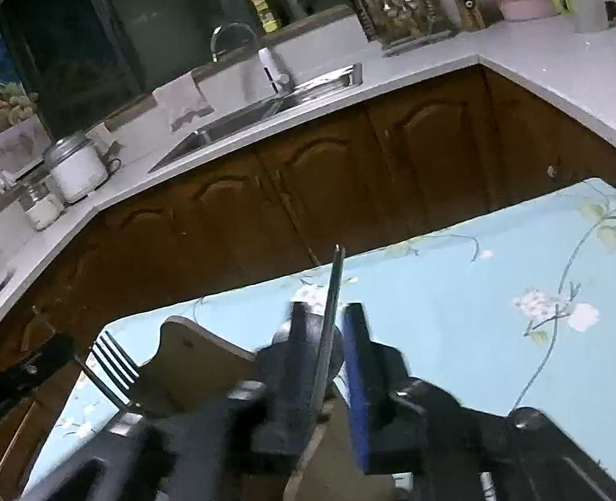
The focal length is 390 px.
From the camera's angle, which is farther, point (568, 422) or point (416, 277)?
point (416, 277)

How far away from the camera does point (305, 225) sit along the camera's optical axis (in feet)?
4.258

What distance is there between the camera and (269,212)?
4.221 feet

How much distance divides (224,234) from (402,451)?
1333 mm

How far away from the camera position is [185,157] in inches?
49.44

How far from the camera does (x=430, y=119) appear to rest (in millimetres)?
1042

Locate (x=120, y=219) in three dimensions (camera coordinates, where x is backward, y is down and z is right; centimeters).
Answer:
(-137.6, -10.7, -71.7)

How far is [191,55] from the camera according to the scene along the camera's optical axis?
166.2 centimetres

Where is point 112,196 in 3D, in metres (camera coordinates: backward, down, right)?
(-1.339, -0.188, -0.739)

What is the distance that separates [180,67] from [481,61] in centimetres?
142.2

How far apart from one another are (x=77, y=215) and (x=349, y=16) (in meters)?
1.373

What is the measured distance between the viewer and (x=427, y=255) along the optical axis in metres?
0.435

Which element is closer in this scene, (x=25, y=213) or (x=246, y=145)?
(x=246, y=145)

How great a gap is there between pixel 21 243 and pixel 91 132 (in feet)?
2.193

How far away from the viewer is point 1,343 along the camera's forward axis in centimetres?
86.4

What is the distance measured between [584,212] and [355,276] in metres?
0.284

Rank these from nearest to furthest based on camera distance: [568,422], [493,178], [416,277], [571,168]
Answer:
[568,422] < [416,277] < [571,168] < [493,178]

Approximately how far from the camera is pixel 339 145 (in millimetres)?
1125

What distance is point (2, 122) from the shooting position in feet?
5.177

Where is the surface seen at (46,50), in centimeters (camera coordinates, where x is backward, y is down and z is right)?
(-168.7, -111.8, -155.7)

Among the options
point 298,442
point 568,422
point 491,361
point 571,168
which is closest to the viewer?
point 298,442

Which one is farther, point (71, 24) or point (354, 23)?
point (71, 24)

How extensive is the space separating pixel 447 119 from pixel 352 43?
2.080 feet
